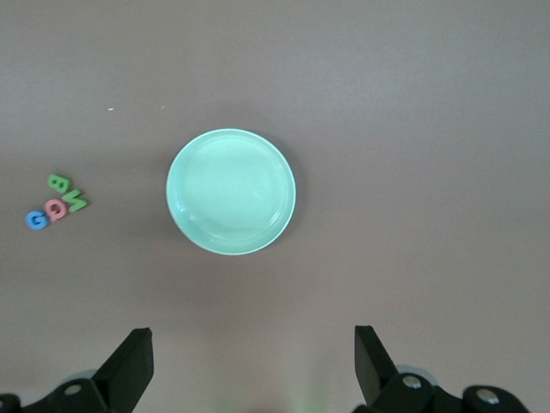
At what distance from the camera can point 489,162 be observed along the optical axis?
1.728 ft

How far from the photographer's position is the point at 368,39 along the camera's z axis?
1.604 feet

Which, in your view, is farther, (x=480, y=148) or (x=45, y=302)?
(x=45, y=302)

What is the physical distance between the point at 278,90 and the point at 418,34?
21.4 centimetres

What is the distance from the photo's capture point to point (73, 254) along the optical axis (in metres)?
0.589

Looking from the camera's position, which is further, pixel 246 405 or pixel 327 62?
pixel 246 405

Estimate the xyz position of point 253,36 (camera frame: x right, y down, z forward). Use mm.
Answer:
(-31, -244, 493)

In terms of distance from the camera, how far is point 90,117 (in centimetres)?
52.9

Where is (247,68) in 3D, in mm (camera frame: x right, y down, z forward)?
(-41, -202, 505)

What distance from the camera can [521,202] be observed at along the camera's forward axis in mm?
541

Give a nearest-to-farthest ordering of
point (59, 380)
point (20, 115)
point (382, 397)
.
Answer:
point (382, 397) < point (20, 115) < point (59, 380)

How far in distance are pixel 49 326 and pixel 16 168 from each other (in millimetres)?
292

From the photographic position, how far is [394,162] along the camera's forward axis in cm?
53.2

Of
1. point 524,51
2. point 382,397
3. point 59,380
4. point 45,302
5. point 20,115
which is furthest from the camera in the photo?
point 59,380

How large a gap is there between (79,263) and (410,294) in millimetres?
576

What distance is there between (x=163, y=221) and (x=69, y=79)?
10.10 inches

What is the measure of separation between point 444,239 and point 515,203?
12.2cm

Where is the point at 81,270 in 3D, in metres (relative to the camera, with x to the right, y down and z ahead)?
(-0.339, 0.112, 0.597)

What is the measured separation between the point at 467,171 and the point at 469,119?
80 mm

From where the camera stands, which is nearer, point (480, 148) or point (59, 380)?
point (480, 148)

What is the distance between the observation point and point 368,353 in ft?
0.405

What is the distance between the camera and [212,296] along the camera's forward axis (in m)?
0.601

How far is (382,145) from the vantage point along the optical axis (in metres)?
0.526
